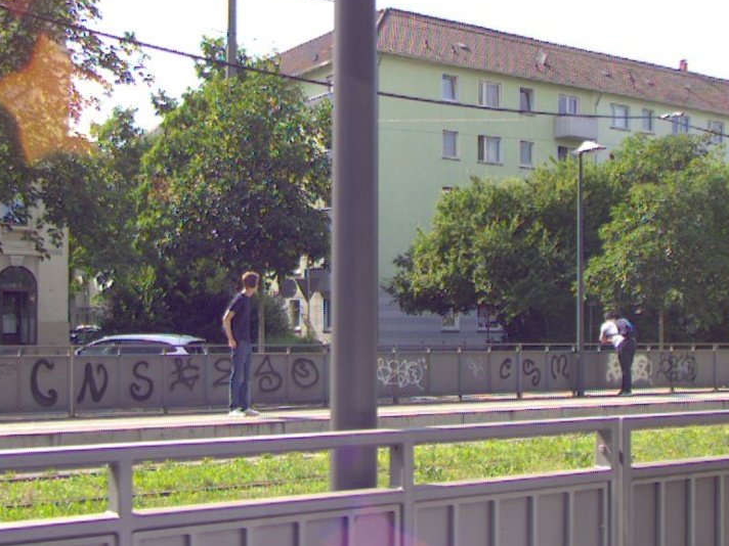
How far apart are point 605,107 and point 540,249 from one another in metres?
24.7

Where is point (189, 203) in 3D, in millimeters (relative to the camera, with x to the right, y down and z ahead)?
(-4413, -1657, 25046)

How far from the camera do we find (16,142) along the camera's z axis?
881 inches

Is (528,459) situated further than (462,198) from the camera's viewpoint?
No

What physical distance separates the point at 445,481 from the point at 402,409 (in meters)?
4.38

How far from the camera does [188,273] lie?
2908 cm

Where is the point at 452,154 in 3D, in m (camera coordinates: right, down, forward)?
(4.31, -5.76, 52.42)

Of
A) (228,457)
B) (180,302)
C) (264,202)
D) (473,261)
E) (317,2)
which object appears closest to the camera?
(317,2)

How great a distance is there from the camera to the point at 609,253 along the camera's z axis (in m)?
34.6

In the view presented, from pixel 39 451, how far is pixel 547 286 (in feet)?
95.1

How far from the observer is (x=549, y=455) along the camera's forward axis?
1130 cm

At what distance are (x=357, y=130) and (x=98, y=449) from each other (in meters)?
9.51

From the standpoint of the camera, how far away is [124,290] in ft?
91.1

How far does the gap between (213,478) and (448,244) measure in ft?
99.9

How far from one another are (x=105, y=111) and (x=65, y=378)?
49.1m

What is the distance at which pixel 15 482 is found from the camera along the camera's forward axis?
9.14 meters

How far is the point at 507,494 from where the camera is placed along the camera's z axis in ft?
29.1

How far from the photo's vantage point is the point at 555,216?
130 feet

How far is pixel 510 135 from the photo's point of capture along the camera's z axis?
55.0 metres

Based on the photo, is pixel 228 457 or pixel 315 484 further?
pixel 228 457

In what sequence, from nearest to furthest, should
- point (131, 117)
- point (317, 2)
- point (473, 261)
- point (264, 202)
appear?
point (317, 2) → point (264, 202) → point (473, 261) → point (131, 117)

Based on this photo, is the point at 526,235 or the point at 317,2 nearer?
the point at 317,2

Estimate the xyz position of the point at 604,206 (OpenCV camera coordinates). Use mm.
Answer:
(9074, -2422, 40074)
